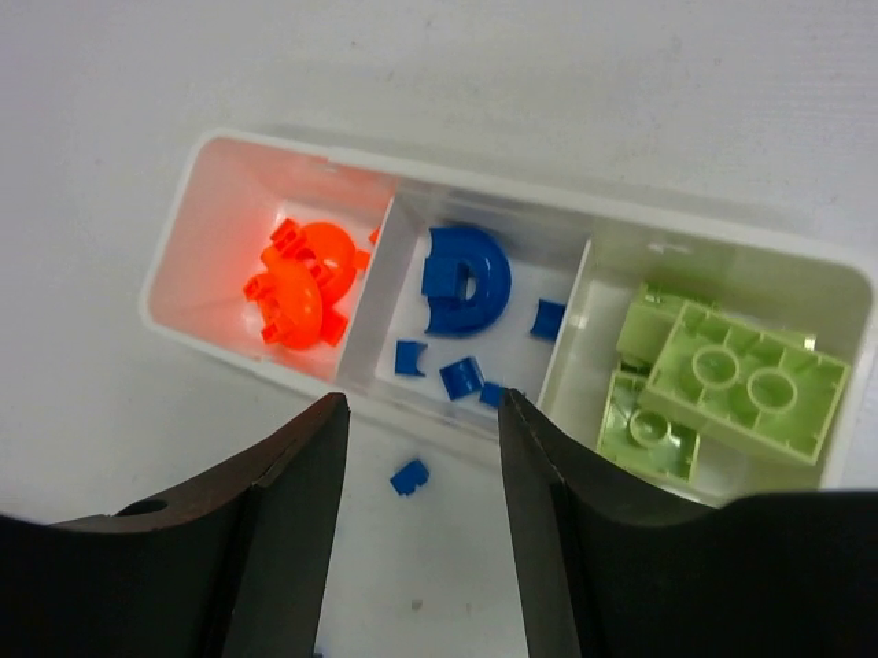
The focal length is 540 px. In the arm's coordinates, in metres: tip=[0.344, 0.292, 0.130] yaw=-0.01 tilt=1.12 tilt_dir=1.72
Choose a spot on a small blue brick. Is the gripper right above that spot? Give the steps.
Small blue brick: pixel (413, 476)
Spot straight below the gripper: (505, 422)
Gap right in the image: about -0.043 m
Gap up in the image: about -0.024 m
Image right, in the arm's axes = (cos(yaw), sin(yaw)) = (cos(-0.01), sin(-0.01)) = (1.000, -0.010)
Image up, in the arm's axes = (-sin(yaw), cos(yaw)) = (0.010, 1.000)
Move = gap right * image right + gap up * image up = -0.043 * (1.000, -0.010) + (-0.024) * (0.010, 1.000) = (-0.043, -0.024) m
Target = tip + move = (0.344, 0.292) + (-0.043, -0.024) = (0.301, 0.268) m
Distance to move = sqrt((-0.043)^2 + (-0.024)^2) = 0.049 m
Lined up (within 0.02 m)? 0.049 >= 0.02, so no
